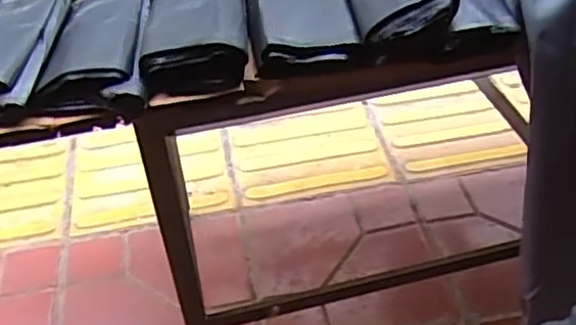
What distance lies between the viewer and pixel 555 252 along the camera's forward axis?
0.687 metres

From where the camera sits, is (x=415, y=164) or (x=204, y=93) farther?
(x=415, y=164)

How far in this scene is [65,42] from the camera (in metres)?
0.571

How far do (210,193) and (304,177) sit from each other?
0.586 feet

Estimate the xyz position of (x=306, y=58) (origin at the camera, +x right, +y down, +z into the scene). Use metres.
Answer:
(0.015, -0.084, 0.525)

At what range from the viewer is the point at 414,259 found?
1137 millimetres

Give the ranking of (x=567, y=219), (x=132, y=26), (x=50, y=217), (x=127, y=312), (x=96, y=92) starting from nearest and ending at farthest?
(x=96, y=92) < (x=132, y=26) < (x=567, y=219) < (x=127, y=312) < (x=50, y=217)

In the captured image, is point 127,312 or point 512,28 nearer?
point 512,28

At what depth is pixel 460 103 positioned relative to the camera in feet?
4.553

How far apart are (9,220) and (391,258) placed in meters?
0.689

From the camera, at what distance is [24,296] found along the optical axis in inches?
42.13

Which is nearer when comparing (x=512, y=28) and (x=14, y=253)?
(x=512, y=28)

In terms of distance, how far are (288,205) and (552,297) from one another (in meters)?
0.559

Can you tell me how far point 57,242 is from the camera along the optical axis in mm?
1139

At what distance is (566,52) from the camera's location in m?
0.549

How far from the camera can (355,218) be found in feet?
3.807

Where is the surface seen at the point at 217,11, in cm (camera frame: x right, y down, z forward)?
(-6.0, -12.7, 54.7)

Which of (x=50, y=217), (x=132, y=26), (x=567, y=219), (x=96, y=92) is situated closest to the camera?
(x=96, y=92)

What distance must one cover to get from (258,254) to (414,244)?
273 mm

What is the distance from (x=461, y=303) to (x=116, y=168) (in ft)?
2.166

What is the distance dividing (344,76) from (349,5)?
0.223 ft

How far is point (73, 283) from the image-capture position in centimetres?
105.5

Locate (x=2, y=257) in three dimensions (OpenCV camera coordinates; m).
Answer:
(-0.487, 0.161, 1.130)
